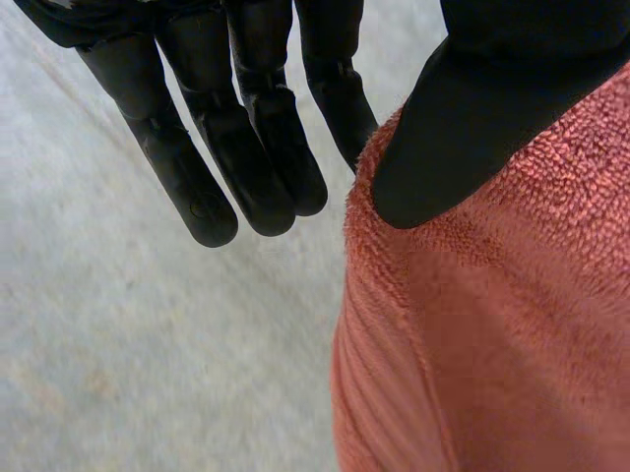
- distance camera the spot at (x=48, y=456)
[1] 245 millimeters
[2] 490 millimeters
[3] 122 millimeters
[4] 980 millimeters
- 2
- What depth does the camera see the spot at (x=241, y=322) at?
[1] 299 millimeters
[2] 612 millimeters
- 2
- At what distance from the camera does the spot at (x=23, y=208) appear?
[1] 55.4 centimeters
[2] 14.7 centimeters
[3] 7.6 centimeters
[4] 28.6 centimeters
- 1
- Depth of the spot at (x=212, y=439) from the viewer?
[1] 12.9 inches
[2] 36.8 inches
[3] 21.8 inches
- 3
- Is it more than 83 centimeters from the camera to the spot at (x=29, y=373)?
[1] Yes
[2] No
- 2
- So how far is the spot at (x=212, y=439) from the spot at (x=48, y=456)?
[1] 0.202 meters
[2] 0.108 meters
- 1
